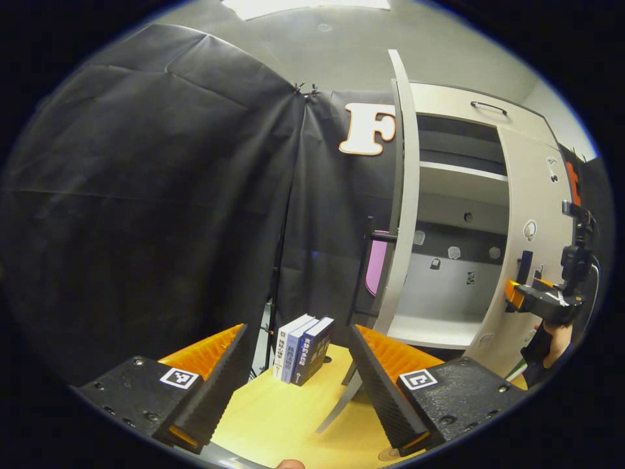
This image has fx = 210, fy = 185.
Could you estimate how far the spot at (x=370, y=162) is from the camera?
Approximately 0.716 m
Could you estimate how far the spot at (x=324, y=248) is from the camera?
Approximately 0.787 m
Could you estimate how far the spot at (x=140, y=141) is from the camera?
Approximately 0.257 m
Could you estimate how far the spot at (x=407, y=378) is from the camera?
Approximately 0.062 m
Could you estimate how far the spot at (x=316, y=238) is from the camera?
Approximately 0.799 m
